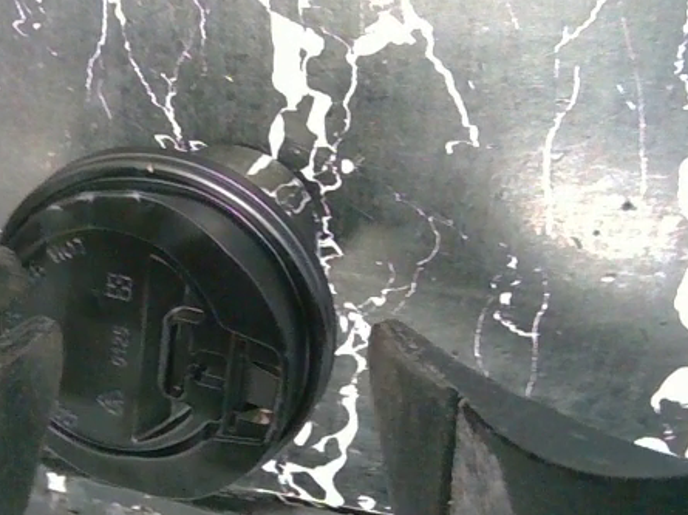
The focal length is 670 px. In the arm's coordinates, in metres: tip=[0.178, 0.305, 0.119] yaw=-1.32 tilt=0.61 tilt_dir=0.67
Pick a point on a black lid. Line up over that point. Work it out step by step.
Black lid: at (169, 259)
Where the gripper would land: (211, 331)
Offset right in the image ≈ -0.011 m
Offset up in the image ≈ 0.015 m
Image right, in the arm's axes = (cos(yaw), sin(yaw)) = (cos(-1.32), sin(-1.32)) = (0.248, -0.969)
Image up, in the arm's axes = (-sin(yaw), cos(yaw)) = (0.969, 0.248)
Move = offset right × image right + offset up × image up = -0.011 × (0.248, -0.969) + 0.015 × (0.969, 0.248) = (0.012, 0.014) m
New position = tip + move = (0.178, 0.305) + (0.012, 0.014) = (0.190, 0.319) m
Distance to move = √(0.012² + 0.014²) = 0.018 m
Lined up already (within 0.02 m)? 0.018 < 0.02, so yes
